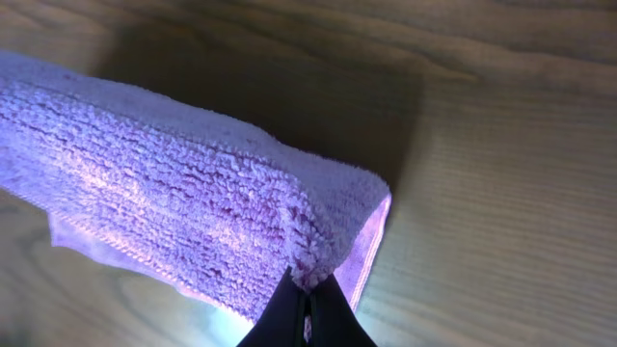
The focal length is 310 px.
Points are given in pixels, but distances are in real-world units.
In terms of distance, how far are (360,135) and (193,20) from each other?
16.0 centimetres

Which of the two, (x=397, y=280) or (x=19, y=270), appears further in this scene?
(x=19, y=270)

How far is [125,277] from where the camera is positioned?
28.2cm

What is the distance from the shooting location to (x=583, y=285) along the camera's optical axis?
18.9 cm

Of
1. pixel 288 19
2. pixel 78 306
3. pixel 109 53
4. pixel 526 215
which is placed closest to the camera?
pixel 526 215

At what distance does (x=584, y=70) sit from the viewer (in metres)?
0.181

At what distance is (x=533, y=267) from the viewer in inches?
7.69

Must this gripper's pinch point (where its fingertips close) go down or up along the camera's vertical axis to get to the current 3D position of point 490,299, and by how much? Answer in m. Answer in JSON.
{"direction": "down", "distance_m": 0.049}

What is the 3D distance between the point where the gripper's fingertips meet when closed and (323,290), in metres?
0.021

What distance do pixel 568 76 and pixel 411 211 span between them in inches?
4.80

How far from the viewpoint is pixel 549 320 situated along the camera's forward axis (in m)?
0.195

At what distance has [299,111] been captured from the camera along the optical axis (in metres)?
0.228

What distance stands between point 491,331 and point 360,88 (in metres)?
0.184

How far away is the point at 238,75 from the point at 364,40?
97 millimetres

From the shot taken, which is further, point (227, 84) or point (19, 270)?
point (19, 270)

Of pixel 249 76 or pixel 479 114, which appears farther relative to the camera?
pixel 249 76

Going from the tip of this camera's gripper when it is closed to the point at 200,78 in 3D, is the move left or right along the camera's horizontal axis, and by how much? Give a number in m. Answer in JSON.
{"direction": "left", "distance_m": 0.084}

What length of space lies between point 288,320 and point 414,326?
19.1 centimetres

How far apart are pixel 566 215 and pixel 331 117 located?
15.9 cm

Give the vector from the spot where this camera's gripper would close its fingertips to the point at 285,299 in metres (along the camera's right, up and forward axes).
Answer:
(-0.004, 0.006, -0.024)

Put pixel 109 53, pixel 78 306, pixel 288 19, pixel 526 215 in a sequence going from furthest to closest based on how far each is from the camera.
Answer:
pixel 78 306
pixel 109 53
pixel 288 19
pixel 526 215

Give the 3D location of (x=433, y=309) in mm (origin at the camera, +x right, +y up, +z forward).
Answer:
(88, -95, 213)

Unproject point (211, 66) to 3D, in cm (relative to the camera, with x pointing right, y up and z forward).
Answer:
(-7.4, 8.3, 24.5)

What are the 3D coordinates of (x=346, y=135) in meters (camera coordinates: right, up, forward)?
(0.029, 0.026, 0.221)

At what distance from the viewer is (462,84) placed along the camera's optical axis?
0.199m

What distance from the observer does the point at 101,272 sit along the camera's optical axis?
29.0 centimetres

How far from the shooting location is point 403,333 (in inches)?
8.65
